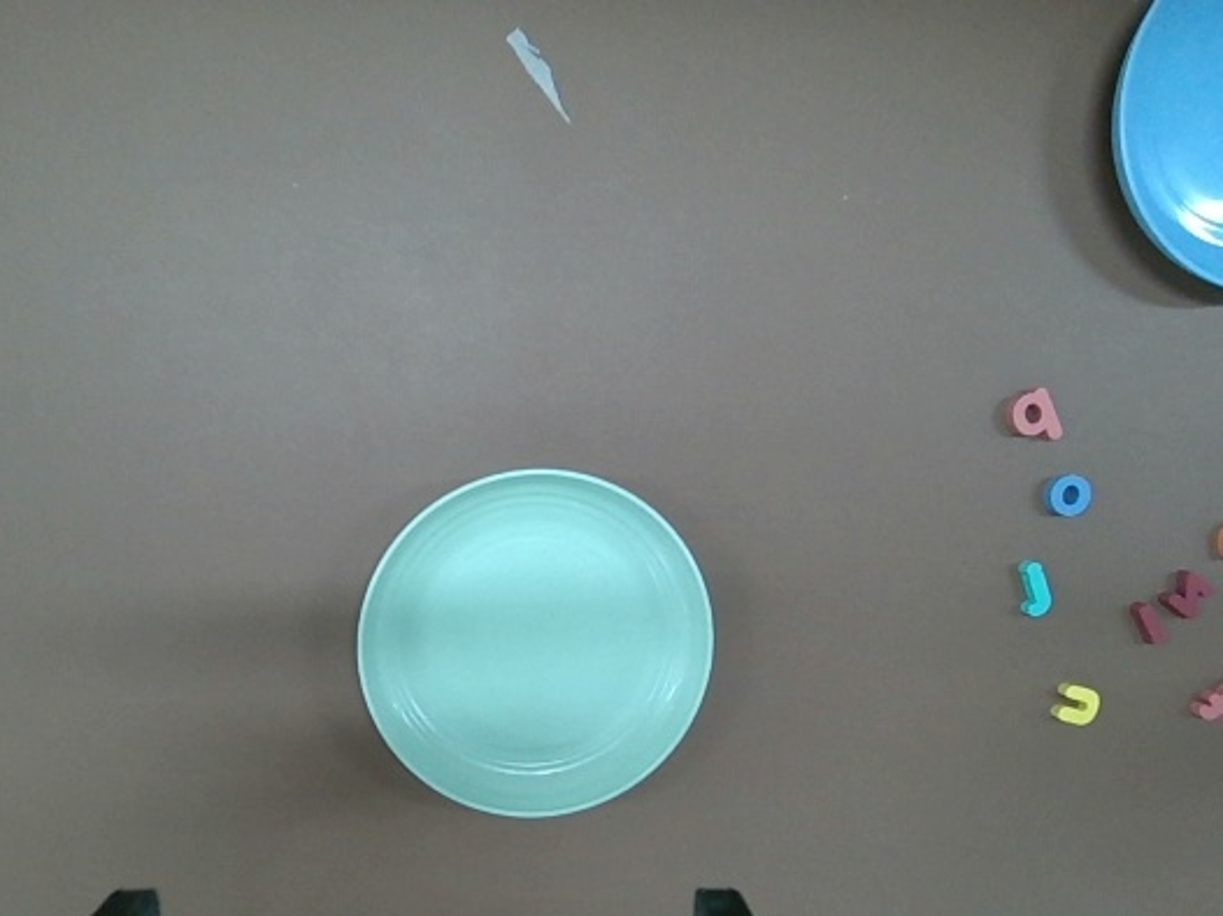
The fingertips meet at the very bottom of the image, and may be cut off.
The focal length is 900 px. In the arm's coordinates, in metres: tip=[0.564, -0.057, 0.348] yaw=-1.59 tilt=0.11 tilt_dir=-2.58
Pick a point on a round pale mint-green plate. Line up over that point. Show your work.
Round pale mint-green plate: at (533, 640)
Spot straight below the gripper: (429, 569)
Error right in the picture ≈ 0.058 m
Error up in the picture ≈ -0.044 m
Picture right, in the arm's axes = (cos(yaw), sin(yaw)) = (cos(-1.59), sin(-1.59)) = (-0.019, -1.000)
Picture up, in the arm's axes = (-sin(yaw), cos(yaw)) = (1.000, -0.019)
Move = error right · picture right + error up · picture up = 0.058 · (-0.019, -1.000) + (-0.044) · (1.000, -0.019) = (-0.045, -0.057) m
Target = tip + move = (0.564, -0.057) + (-0.045, -0.057) = (0.519, -0.114) m
Length of the move = √((-0.045)² + (-0.057)²) = 0.073 m
Lined up already (within 0.02 m)? 0.073 ≥ 0.02, so no
